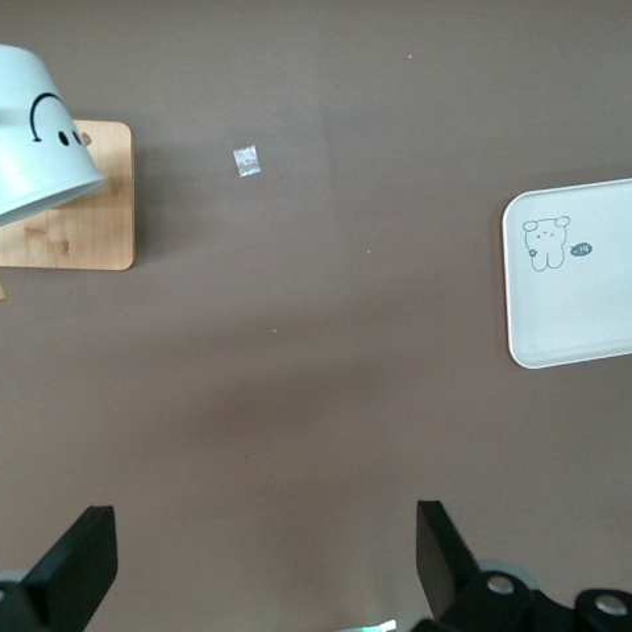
1. Along the line the hand is pointing, how far ahead of the fingertips does the white cup lie? Reply in plain English.
138 mm from the fingertips.
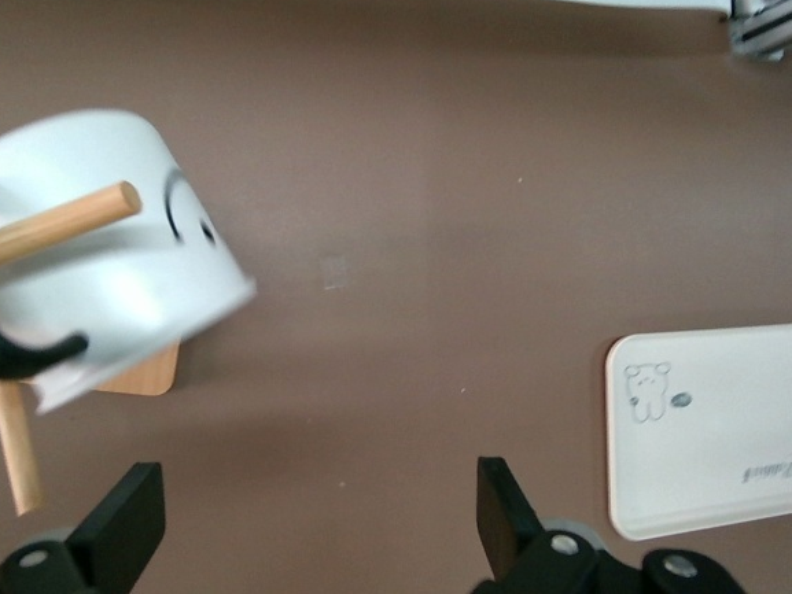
2. Along the line the hand is pointing, how far ahead of the fingertips does the white cup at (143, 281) lie? Reply in plain English.
22 mm from the fingertips.
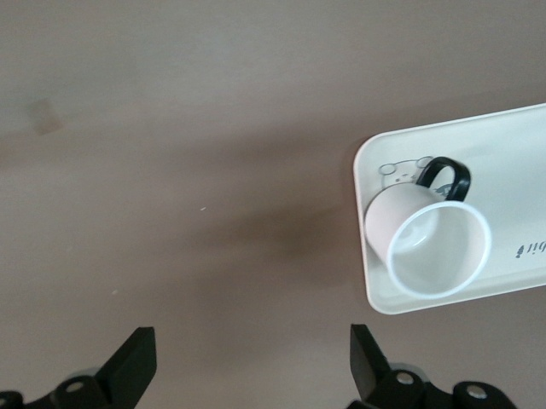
3. Along the line the hand is pointing, how far ahead of the fingertips does the black loop handle lie? Reply in plain English.
130 mm from the fingertips.
